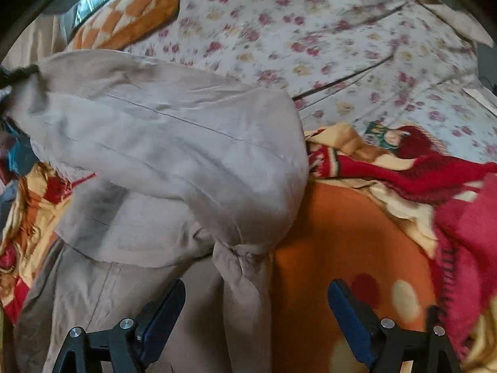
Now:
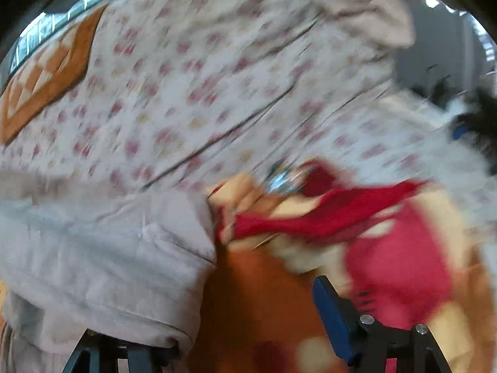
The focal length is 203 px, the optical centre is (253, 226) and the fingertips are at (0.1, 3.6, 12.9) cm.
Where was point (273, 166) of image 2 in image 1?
[371, 124]
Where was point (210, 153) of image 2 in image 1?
[313, 99]
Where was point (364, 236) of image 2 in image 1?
[455, 199]
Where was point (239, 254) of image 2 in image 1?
[340, 191]
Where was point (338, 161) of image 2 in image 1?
[432, 132]
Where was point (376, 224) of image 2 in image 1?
[466, 191]
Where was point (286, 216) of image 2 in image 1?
[385, 167]
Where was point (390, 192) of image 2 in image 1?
[478, 168]
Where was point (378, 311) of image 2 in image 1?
[456, 270]
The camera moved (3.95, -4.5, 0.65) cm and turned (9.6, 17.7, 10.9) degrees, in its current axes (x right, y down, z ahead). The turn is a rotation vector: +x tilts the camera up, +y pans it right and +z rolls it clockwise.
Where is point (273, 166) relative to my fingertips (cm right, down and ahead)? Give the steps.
Match in image 1: (371, 124)
Lens distortion: too large to triangulate
Depth by eye: about 32.7 cm
Right of the camera: about 3.3 cm
Down from the camera: about -10.0 cm
From the fingertips = (right, down, depth) - fingertips = (3.3, -10.0, 32.7) - (0.1, 3.6, 12.9) = (3.2, -13.6, 19.8) cm
Between the fingers? no
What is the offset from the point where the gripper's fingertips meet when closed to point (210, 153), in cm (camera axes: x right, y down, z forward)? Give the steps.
Match in image 1: (313, 99)
Lens distortion: too large to triangulate
Depth by eye: about 31.2 cm
Right of the camera: about -7.2 cm
Down from the camera: about -12.0 cm
From the fingertips = (right, down, depth) - fingertips = (-7.2, -12.0, 31.2) - (0.1, 3.6, 12.9) = (-7.3, -15.6, 18.3) cm
Between the fingers? no
